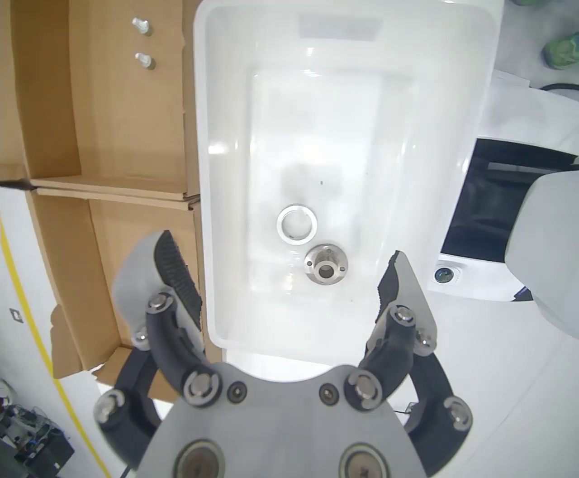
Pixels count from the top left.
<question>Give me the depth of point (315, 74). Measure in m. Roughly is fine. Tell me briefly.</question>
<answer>0.22m or so.</answer>
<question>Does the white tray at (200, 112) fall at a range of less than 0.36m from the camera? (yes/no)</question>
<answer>yes</answer>
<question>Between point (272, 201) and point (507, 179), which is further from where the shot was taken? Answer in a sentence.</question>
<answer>I think point (507, 179).</answer>
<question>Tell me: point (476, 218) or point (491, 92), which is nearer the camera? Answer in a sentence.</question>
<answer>Point (491, 92) is the nearer one.</answer>
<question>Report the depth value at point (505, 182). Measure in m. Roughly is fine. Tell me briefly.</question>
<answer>About 0.49m.</answer>
